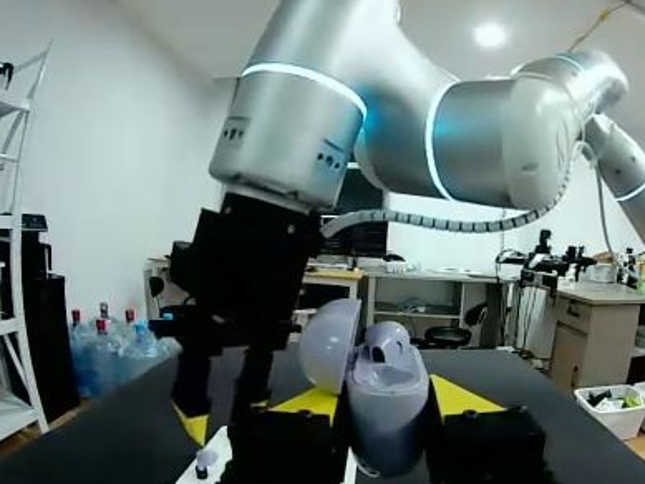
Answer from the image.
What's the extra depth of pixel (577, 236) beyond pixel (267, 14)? 0.56 m more distance.
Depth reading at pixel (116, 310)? 2.19 m, roughly.
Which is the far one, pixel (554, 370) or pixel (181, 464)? Pixel (554, 370), it's more distant.
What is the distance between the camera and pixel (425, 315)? 2.47 m, roughly.
